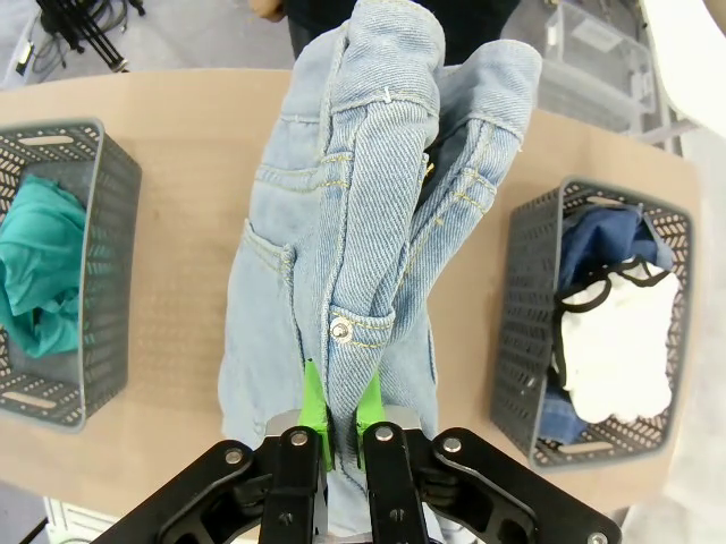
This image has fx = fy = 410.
### Tell me whether the surface at column 630, row 491 is closer to the camera than the surface at column 43, row 99.
No

### Tell me whether the surface at column 145, row 453 is closer to the camera than the surface at column 576, row 348.
No

### Tell me whether the surface at column 524, row 101 is closer to the camera than the surface at column 19, row 283.
Yes

### Along the viewing direction, how far away is the surface at column 494, row 434?
492mm

### What distance separates the surface at column 576, row 348 from the surface at column 43, row 99?
721mm

### Distance, the surface at column 494, row 434 to the surface at column 524, row 101?
466mm

